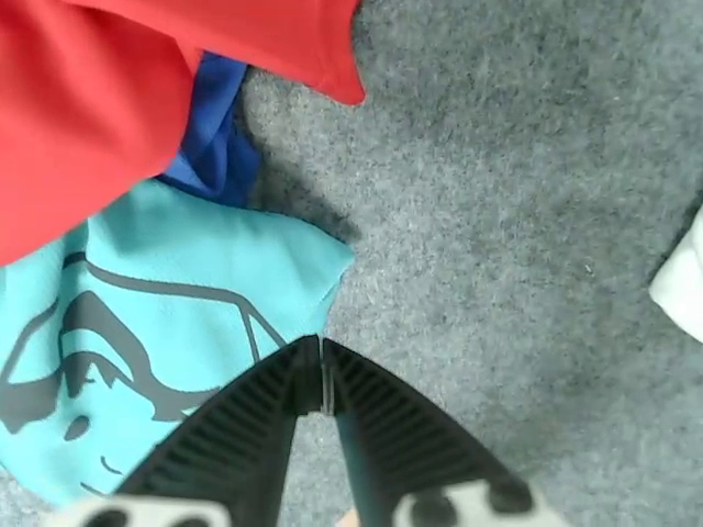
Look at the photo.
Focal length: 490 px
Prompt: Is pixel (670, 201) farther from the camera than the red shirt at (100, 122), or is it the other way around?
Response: Pixel (670, 201).

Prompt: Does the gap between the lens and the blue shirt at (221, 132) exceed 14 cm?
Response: Yes.

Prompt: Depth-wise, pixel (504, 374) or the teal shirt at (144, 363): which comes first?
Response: The teal shirt at (144, 363).

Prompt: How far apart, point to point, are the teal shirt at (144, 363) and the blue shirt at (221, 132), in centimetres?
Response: 8.4 cm.

